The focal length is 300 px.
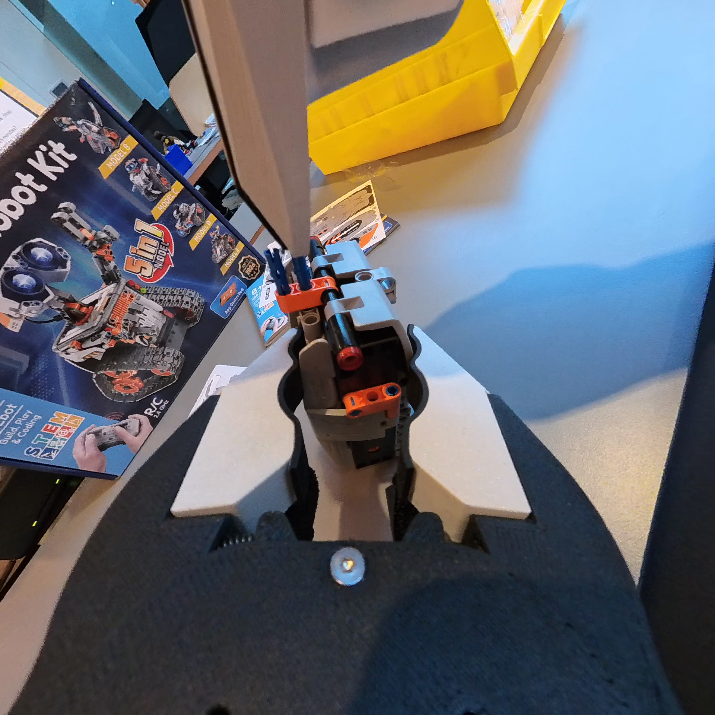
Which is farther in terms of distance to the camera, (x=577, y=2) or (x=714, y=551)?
(x=577, y=2)

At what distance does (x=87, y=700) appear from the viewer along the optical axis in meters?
0.038

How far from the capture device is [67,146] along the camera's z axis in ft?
0.830

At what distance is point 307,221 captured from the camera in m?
0.086

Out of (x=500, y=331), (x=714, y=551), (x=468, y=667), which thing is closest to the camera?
(x=468, y=667)

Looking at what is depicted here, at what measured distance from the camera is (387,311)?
3.98 inches

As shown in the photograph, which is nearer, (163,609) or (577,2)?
(163,609)

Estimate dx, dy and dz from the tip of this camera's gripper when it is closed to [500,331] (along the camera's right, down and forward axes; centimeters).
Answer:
(9.1, -0.2, 3.6)

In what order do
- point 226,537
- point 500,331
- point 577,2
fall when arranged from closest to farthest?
point 226,537 < point 500,331 < point 577,2

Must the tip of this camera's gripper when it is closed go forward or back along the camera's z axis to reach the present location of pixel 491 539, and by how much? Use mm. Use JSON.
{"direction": "back", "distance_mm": 96}

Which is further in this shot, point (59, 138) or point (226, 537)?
point (59, 138)

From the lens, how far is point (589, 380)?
15.2 centimetres

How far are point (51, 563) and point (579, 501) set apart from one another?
0.514 m

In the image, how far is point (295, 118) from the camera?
6.3 centimetres

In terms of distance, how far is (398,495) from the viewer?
16.9cm

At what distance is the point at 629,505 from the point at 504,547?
0.363ft

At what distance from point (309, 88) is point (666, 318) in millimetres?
186

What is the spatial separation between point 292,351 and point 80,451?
0.345 metres

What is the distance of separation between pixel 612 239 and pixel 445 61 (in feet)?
0.709

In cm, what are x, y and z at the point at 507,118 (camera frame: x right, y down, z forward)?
(14.5, -23.0, 29.0)

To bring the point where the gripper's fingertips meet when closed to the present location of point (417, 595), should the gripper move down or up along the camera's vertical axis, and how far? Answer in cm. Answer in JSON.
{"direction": "down", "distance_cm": 5.1}

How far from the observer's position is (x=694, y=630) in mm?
90

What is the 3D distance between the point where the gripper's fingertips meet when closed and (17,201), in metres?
0.307

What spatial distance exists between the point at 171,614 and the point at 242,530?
0.021 meters

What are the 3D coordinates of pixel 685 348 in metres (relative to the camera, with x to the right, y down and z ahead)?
(0.150, -0.004, 0.138)

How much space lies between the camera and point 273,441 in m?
0.077

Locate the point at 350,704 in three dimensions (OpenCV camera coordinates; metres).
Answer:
(-0.001, 0.043, 0.038)
